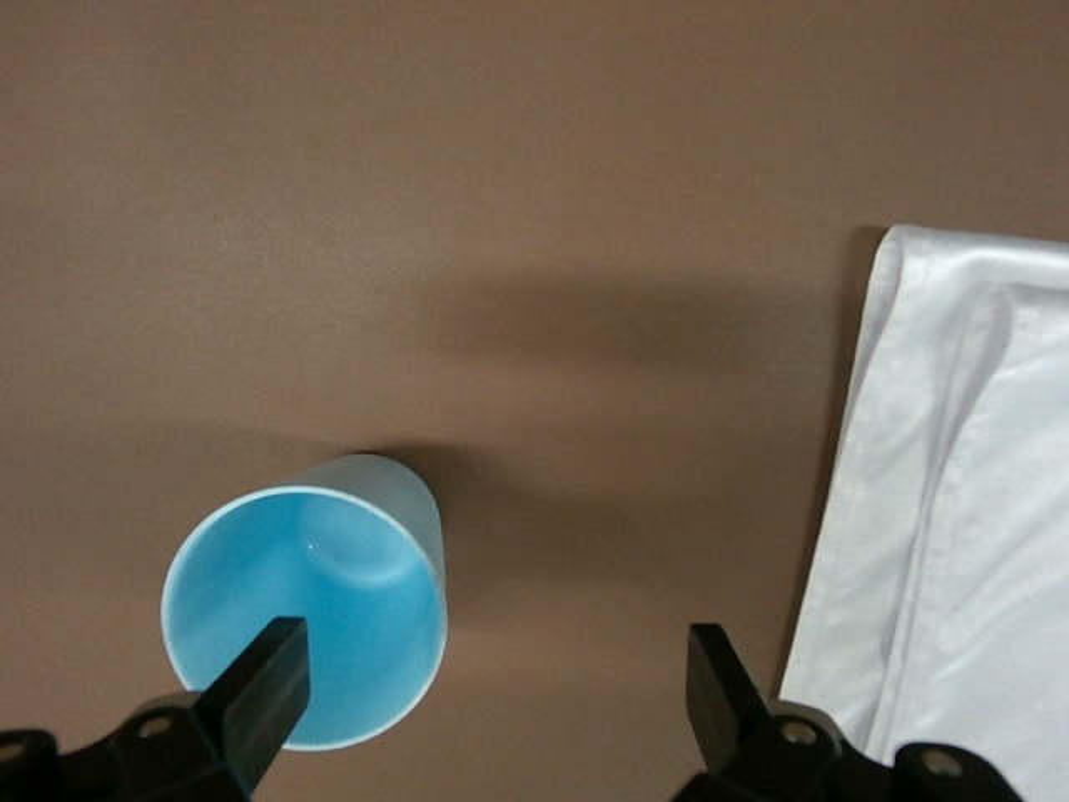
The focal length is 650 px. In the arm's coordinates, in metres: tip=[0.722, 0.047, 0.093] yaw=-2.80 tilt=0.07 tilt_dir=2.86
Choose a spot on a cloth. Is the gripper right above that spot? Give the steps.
Cloth: pixel (932, 630)
Where the gripper would land: (501, 534)
Offset right in the image ≈ 0.181 m
Offset up in the image ≈ -0.049 m
Image right, in the arm's axes = (cos(yaw), sin(yaw)) = (cos(-2.80), sin(-2.80)) = (-0.942, -0.335)
Image up, in the arm's axes = (-sin(yaw), cos(yaw)) = (0.335, -0.942)
Move = offset right × image right + offset up × image up = 0.181 × (-0.942, -0.335) + (-0.049) × (0.335, -0.942) = (-0.187, -0.014) m
Goal = tip + move = (0.722, 0.047) + (-0.187, -0.014) = (0.535, 0.033) m
Distance to move = √((-0.187)² + (-0.014)²) = 0.188 m
Lined up (within 0.02 m)? 0.188 ≥ 0.02, so no
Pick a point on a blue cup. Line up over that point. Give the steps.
Blue cup: pixel (336, 547)
Where the gripper would land: (501, 534)
Offset right in the image ≈ -0.065 m
Offset up in the image ≈ -0.003 m
Image right, in the arm's axes = (cos(yaw), sin(yaw)) = (cos(-2.80), sin(-2.80)) = (-0.942, -0.335)
Image up, in the arm's axes = (-sin(yaw), cos(yaw)) = (0.335, -0.942)
Move = offset right × image right + offset up × image up = -0.065 × (-0.942, -0.335) + (-0.003) × (0.335, -0.942) = (0.060, 0.025) m
Goal = tip + move = (0.722, 0.047) + (0.060, 0.025) = (0.782, 0.072) m
Distance to move = √(0.060² + 0.025²) = 0.065 m
Lined up already (within 0.02 m)? 0.065 ≥ 0.02, so no
